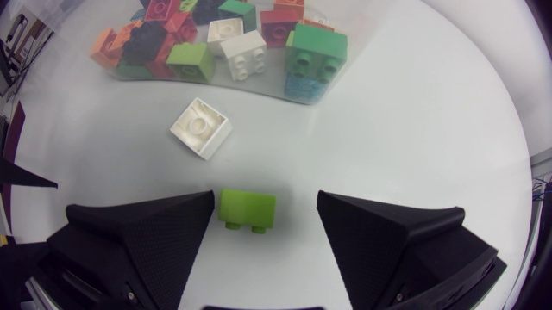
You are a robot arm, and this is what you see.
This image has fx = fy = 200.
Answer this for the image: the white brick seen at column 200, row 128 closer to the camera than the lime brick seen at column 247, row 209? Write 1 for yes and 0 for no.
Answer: 0
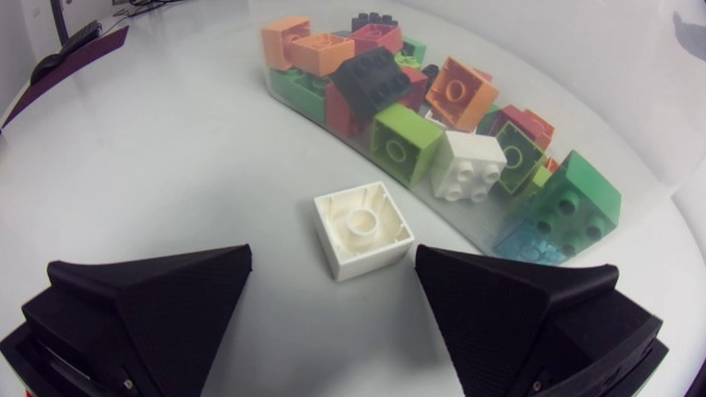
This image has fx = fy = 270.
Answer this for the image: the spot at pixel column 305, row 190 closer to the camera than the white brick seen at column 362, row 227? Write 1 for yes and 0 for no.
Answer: 0
